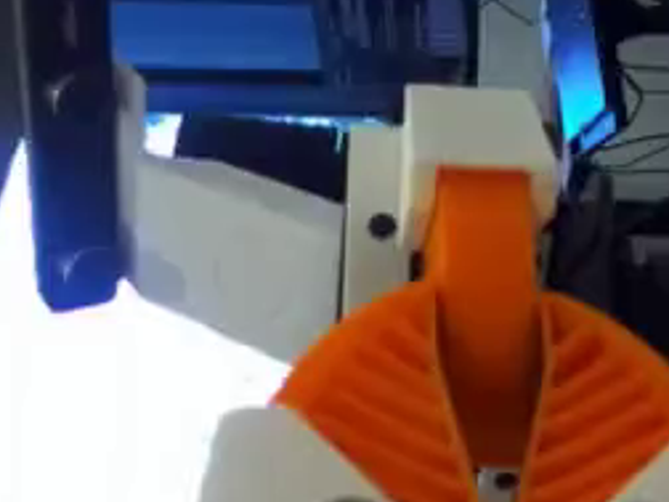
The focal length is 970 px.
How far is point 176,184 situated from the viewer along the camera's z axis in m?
0.337

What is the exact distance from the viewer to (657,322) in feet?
1.349

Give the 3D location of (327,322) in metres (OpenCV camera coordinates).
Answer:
(-0.002, 0.023, 0.315)

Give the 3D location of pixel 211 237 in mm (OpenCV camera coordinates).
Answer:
(-40, -4, 335)

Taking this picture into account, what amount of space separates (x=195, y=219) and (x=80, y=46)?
66mm

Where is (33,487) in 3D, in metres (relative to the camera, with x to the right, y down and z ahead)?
(-0.727, 0.580, 2.499)

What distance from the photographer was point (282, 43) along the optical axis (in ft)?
10.250

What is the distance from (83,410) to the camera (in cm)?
260.6

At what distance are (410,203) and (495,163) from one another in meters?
0.022

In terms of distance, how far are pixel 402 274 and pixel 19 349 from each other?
2.501 metres

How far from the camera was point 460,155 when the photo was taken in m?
0.225

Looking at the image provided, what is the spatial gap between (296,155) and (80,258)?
0.271ft

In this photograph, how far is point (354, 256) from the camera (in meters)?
0.287

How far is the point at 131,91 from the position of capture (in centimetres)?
34.1

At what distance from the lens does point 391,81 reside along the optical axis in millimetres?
2117

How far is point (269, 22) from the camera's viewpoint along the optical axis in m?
3.132
